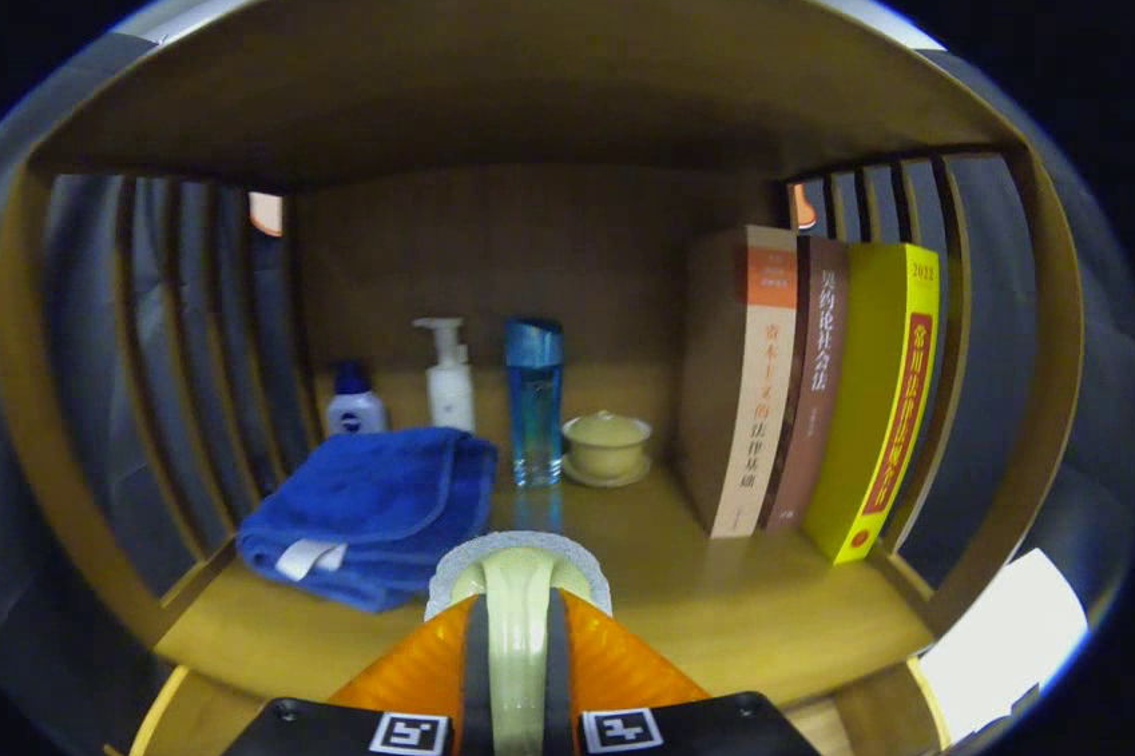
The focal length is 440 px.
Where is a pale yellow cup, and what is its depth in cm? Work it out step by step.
Location: (603, 437)
Edges: (570, 454), (649, 433)
Size in pixels = √((649 − 570)² + (454 − 433)²) = 82 px
Actual size ≈ 8.2 cm
Distance = focal length × actual size / size in pixels = 440 × 8.2 / 82 = 44.0 cm
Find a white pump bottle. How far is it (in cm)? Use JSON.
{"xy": [449, 373], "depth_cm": 44.0}
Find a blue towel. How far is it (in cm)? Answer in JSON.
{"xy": [389, 490], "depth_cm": 30.3}
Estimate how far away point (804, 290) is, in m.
0.256
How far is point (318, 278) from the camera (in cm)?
44.2
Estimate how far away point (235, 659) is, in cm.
20.8
